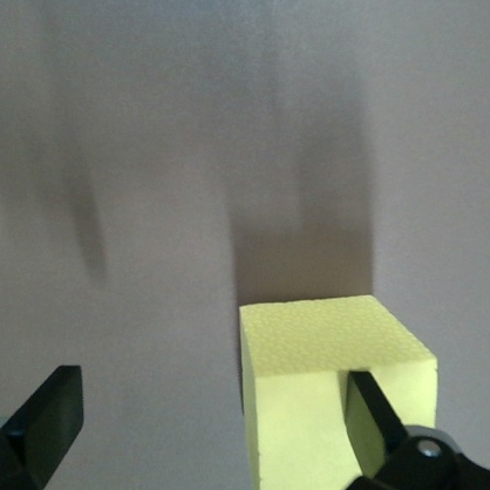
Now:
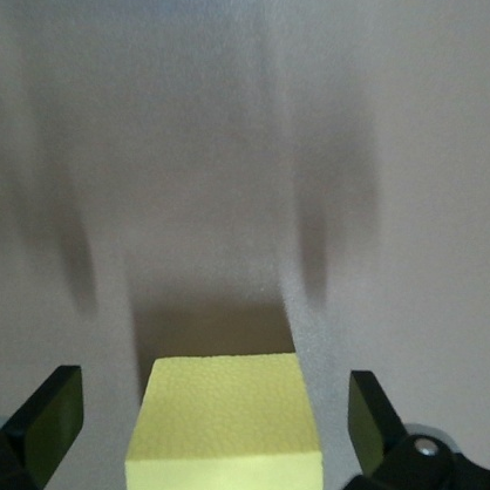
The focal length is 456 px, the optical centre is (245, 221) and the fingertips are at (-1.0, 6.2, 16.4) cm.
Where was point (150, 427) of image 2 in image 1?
[266, 352]
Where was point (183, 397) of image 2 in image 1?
[283, 331]
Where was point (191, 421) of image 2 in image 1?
[302, 346]
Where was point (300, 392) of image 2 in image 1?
[392, 320]
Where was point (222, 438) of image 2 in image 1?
[340, 357]
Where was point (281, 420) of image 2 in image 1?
[386, 340]
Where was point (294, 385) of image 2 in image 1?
[384, 316]
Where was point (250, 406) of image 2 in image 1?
[350, 333]
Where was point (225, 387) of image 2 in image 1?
[319, 322]
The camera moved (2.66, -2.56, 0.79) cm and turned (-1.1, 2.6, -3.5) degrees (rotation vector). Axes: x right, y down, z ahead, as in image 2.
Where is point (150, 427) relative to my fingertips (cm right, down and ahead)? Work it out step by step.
Match in image 1: (266, 352)
Lens distortion: small
With the camera's turn undone = (266, 352) rotated by (1.1, -2.6, 3.5) degrees = (238, 343)
Parallax in x = 238 − 150 = 88 px
Pixels from centre = 238 − 245 = -7 px
Depth = (focal length × move right − pixels from centre × move ahead) ÷ parallax = (456 × 2.66 − (-7) × 0.79) ÷ 88 = (1212.96 − (-5.53)) ÷ 88 = 1218.49 ÷ 88 = 13.8 cm
Right of the camera = (x − centre x) × depth ÷ focal length = (150 − 245) × 13.8 ÷ 456 = -2.9 cm
Down from the camera = (y − centre y) × depth ÷ focal length = (427 − 221) × 13.8 ÷ 456 = 6.2 cm
Offset = (right, down, depth) − fingertips = (-2.9, 6.2, 13.8) − (-1.0, 6.2, 16.4) = (-1.9, 0.0, -2.6) cm
Is that point where the fingertips would close? maybe
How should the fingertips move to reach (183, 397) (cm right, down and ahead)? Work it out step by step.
Match in image 1: (283, 331)
Lens distortion: small
With the camera's turn undone = (283, 331) rotated by (1.1, -2.6, 3.5) degrees = (256, 323)
Parallax in y = 323 − 397 = -74 px
Pixels from centre = 323 − 221 = 102 px
Depth = (focal length × move down − pixels from centre × move ahead) ÷ parallax = (456 × (-2.56) − 102 × 0.79) ÷ (-74) = (-1167.36 − 80.58) ÷ (-74) = -1247.94 ÷ (-74) = 16.9 cm
Right of the camera = (x − centre x) × depth ÷ focal length = (183 − 245) × 16.9 ÷ 456 = -2.3 cm
Down from the camera = (y − centre y) × depth ÷ focal length = (397 − 221) × 16.9 ÷ 456 = 6.5 cm
Offset = (right, down, depth) − fingertips = (-2.3, 6.5, 16.9) − (-1.0, 6.2, 16.4) = (-1.3, 0.3, 0.5) cm
Is that point where the fingertips would close? yes
